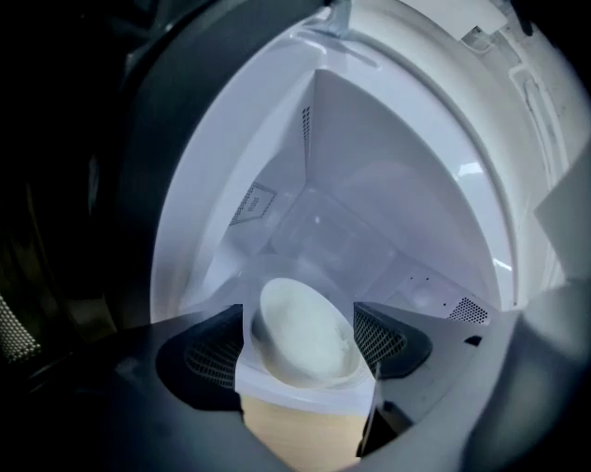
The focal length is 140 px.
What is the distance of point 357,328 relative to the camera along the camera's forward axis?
0.08m

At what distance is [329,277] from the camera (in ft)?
1.03

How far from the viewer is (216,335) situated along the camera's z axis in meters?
0.05

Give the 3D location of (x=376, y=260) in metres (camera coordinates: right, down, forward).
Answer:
(0.190, 0.058, 0.299)

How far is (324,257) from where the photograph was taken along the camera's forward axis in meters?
0.31

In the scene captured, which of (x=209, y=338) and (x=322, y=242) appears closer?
(x=209, y=338)

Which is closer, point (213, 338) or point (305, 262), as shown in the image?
point (213, 338)

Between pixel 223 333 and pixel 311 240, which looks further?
pixel 311 240

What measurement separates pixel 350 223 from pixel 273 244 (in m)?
0.17

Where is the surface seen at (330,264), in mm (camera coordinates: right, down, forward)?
(81, 65, 312)

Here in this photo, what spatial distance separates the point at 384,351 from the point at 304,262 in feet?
0.85

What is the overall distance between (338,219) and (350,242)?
0.197 feet

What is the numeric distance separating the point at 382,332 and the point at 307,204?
26.4 centimetres

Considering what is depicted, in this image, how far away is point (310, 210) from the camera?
29.3cm

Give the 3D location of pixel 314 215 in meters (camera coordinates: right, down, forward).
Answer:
(0.040, -0.045, 0.295)

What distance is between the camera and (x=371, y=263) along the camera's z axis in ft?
0.99

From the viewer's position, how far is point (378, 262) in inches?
11.77

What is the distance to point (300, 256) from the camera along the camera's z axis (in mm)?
307

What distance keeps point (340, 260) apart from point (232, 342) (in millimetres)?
282

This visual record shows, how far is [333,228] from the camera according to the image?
0.977 feet

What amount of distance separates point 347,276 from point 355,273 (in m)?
0.02
